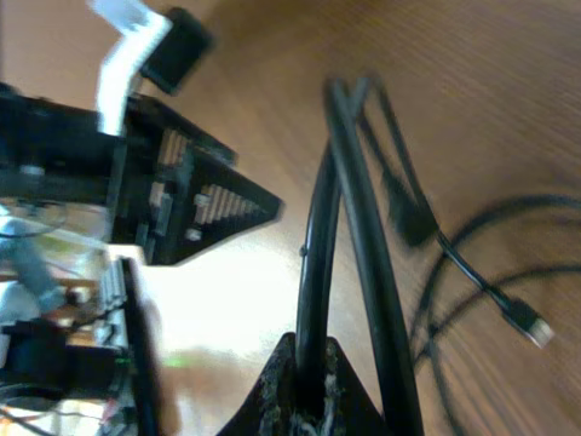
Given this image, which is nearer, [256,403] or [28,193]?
[256,403]

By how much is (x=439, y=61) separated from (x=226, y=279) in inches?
13.35

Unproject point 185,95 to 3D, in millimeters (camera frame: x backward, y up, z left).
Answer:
(-765, 236, 199)

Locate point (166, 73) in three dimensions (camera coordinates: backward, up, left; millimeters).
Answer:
(-218, 79, 67)

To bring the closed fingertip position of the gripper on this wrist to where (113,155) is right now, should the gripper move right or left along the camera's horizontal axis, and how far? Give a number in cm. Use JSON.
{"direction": "left", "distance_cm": 10.3}

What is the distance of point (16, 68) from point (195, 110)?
36.0 cm

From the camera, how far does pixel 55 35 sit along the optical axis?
2.479ft

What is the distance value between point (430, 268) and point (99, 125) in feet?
0.838

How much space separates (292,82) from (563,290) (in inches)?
16.26

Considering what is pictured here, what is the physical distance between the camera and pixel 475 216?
0.994 ft

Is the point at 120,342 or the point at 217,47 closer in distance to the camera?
the point at 120,342

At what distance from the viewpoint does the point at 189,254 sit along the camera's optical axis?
0.226 m

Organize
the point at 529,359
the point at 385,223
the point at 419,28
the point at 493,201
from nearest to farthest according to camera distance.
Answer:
the point at 529,359
the point at 493,201
the point at 385,223
the point at 419,28

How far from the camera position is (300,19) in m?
0.581

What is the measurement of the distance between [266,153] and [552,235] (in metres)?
0.349

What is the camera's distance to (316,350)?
0.262 ft

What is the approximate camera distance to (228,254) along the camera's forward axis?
50.0 cm

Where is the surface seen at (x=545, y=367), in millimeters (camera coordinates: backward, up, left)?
(-239, -95, -163)

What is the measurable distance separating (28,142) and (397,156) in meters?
0.292

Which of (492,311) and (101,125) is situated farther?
(492,311)

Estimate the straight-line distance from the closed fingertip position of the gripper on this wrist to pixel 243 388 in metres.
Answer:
0.346

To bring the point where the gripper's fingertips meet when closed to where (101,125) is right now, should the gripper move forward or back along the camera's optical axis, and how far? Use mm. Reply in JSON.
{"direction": "forward", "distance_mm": 131}

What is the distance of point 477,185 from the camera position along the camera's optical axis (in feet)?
1.018

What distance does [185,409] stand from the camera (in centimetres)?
45.6

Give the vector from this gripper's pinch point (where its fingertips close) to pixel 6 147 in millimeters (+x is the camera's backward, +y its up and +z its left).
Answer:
(-106, 69, 145)

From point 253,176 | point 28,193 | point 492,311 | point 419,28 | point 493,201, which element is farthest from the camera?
point 253,176

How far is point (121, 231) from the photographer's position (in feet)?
0.722
